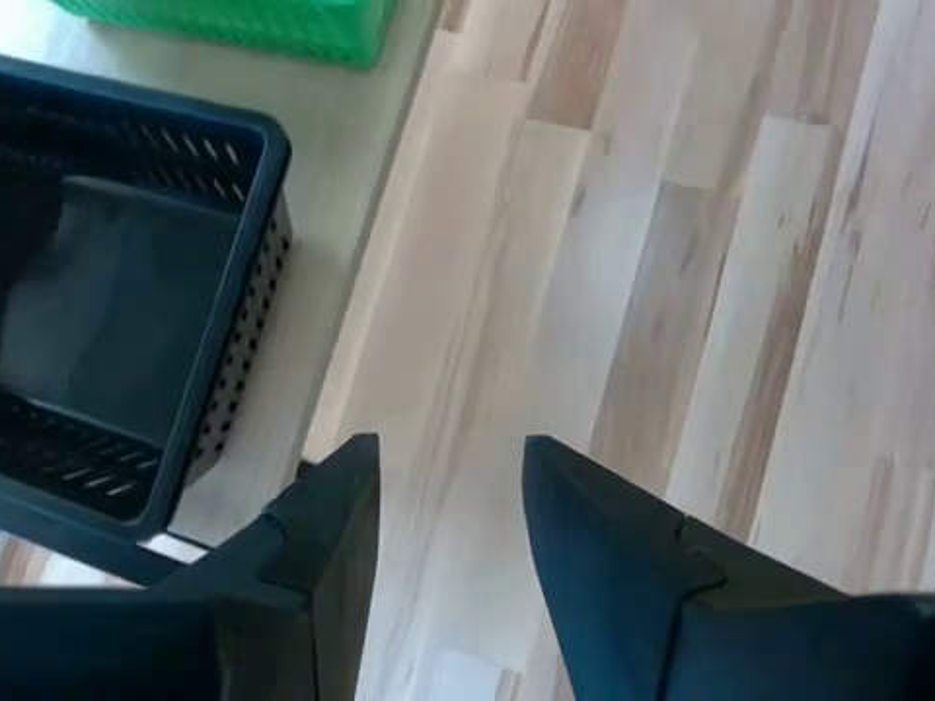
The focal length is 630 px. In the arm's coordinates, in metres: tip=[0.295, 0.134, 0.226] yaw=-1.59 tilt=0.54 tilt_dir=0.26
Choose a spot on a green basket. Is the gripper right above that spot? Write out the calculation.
Green basket: at (330, 30)
Going straight down, the gripper lands at: (499, 464)
Offset right in the image: about -0.045 m
Offset up in the image: about 0.135 m
Image right, in the arm's axes = (cos(yaw), sin(yaw)) = (cos(-1.59), sin(-1.59)) = (-0.019, -1.000)
Image up, in the arm's axes = (-sin(yaw), cos(yaw)) = (1.000, -0.019)
Move = offset right * image right + offset up * image up = -0.045 * (-0.019, -1.000) + 0.135 * (1.000, -0.019) = (0.136, 0.042) m
New position = tip + move = (0.295, 0.134) + (0.136, 0.042) = (0.431, 0.176) m
Distance to move = sqrt(0.136^2 + 0.042^2) = 0.142 m
Lined up (within 0.02 m)? 0.142 >= 0.02, so no
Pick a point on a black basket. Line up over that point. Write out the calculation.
Black basket: at (36, 222)
Going straight down, the gripper lands at: (499, 464)
Offset right in the image: about -0.163 m
Offset up in the image: about 0.088 m
Image right, in the arm's axes = (cos(yaw), sin(yaw)) = (cos(-1.59), sin(-1.59)) = (-0.019, -1.000)
Image up, in the arm's axes = (-sin(yaw), cos(yaw)) = (1.000, -0.019)
Move = offset right * image right + offset up * image up = -0.163 * (-0.019, -1.000) + 0.088 * (1.000, -0.019) = (0.091, 0.161) m
New position = tip + move = (0.295, 0.134) + (0.091, 0.161) = (0.386, 0.295) m
Distance to move = sqrt(0.091^2 + 0.161^2) = 0.185 m
Lined up to begin with (within 0.02 m)? 0.185 >= 0.02, so no
